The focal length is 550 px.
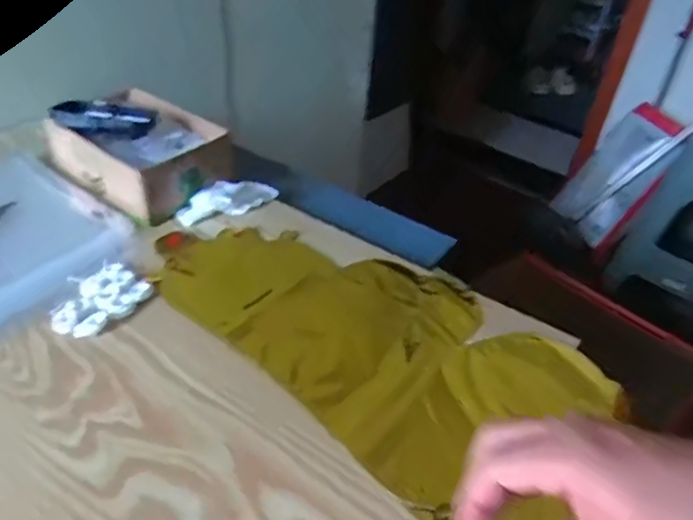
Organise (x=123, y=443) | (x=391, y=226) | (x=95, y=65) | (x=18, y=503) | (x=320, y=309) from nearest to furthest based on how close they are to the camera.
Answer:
(x=18, y=503) → (x=123, y=443) → (x=320, y=309) → (x=391, y=226) → (x=95, y=65)

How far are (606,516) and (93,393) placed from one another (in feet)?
1.20

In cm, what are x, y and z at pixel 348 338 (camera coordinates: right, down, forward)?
(0.2, 7.0, 49.7)

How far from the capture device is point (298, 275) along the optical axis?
0.55 m

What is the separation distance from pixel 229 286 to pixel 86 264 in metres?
0.14

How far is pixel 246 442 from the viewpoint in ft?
1.31

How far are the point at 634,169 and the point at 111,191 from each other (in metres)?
1.90

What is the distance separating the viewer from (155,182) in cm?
58.3

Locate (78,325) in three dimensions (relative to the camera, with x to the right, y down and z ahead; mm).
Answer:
(-232, 57, 475)

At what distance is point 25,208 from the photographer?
59.9 cm

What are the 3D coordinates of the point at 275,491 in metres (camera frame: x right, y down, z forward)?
(-0.048, 0.157, 0.374)

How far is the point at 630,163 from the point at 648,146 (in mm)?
102

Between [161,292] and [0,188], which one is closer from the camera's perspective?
[161,292]

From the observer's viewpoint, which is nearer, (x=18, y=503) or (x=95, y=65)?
(x=18, y=503)

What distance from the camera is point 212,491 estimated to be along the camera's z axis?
37.1 cm

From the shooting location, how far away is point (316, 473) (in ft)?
1.26

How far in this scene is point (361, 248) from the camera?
1.933 ft

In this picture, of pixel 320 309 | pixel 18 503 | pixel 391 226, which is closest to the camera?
pixel 18 503

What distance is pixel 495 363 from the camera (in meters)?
0.48

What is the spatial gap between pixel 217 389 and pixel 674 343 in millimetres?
819

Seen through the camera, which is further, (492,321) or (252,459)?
(492,321)

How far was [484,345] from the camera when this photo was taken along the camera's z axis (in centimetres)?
48.6

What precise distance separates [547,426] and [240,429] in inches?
9.18
